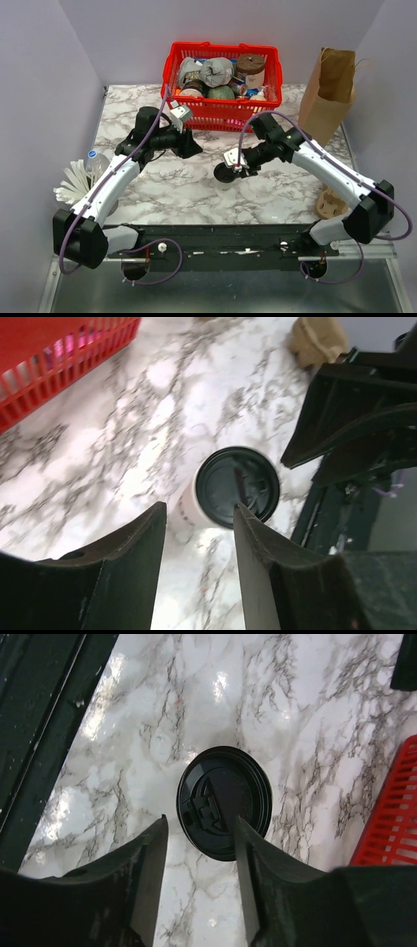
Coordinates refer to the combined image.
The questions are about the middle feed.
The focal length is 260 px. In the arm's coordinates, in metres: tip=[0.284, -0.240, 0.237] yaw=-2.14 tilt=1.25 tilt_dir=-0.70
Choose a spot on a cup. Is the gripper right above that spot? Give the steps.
Cup: at (238, 487)
Spot straight below the gripper: (150, 543)
Gap right in the picture ≈ 0.078 m
Gap up in the picture ≈ 0.053 m
Picture right, in the arm's axes = (cos(yaw), sin(yaw)) = (cos(-2.14), sin(-2.14)) = (-0.539, -0.842)
Picture up, in the arm's axes = (-sin(yaw), cos(yaw)) = (0.842, -0.539)
Move = gap right * picture right + gap up * picture up = 0.078 * (-0.539, -0.842) + 0.053 * (0.842, -0.539) = (0.003, -0.094) m
Target = tip + move = (0.284, -0.240) + (0.003, -0.094) = (0.287, -0.334) m
Length of the move = sqrt(0.003^2 + (-0.094)^2) = 0.094 m
Lined up (within 0.02 m)? 0.094 >= 0.02, so no
